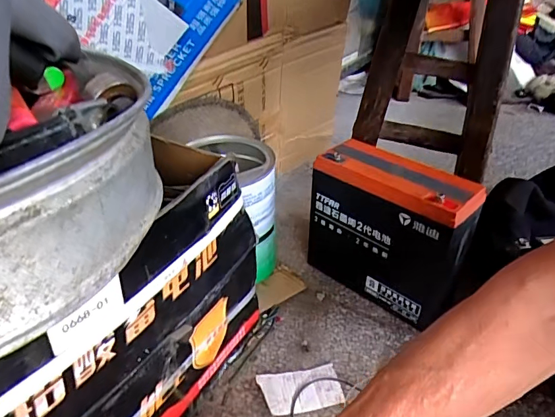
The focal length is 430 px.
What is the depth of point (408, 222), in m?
0.497
